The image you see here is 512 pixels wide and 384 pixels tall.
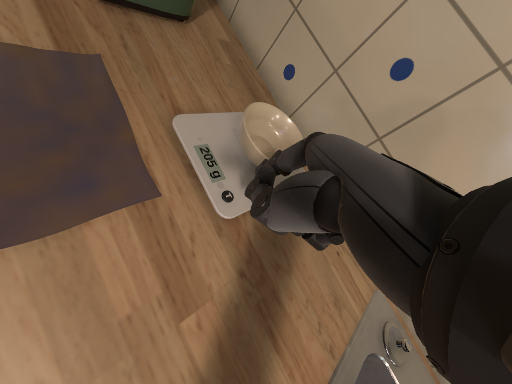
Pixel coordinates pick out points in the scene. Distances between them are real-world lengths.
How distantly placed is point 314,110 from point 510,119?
0.896 ft

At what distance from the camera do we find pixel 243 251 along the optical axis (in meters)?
0.28

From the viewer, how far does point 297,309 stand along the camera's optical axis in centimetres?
29.2

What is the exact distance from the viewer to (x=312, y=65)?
0.40 m

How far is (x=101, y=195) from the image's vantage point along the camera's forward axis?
8.44 inches

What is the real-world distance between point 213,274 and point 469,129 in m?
0.40

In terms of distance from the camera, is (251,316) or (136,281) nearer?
(136,281)

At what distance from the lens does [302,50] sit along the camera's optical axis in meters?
0.41

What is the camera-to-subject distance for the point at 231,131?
13.23 inches

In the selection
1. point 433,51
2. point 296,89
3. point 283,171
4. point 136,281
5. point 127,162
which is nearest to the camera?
point 283,171

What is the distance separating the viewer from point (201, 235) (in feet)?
0.84

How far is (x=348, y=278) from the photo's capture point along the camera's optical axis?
1.241 ft

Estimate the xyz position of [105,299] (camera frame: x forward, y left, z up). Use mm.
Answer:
(185, 138, -99)

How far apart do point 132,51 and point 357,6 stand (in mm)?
365

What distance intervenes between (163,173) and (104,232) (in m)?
0.09

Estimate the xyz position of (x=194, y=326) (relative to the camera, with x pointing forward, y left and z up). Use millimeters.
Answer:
(214, 65, -143)

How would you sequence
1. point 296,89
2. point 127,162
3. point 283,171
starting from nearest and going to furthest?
point 283,171
point 127,162
point 296,89

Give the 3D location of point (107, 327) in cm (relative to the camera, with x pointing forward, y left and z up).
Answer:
(17.8, 13.1, -12.0)

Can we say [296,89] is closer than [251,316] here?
No

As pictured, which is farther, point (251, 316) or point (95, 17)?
point (95, 17)

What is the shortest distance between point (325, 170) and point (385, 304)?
450 mm

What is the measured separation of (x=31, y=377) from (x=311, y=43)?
1.832ft

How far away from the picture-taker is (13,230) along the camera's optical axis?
0.17m
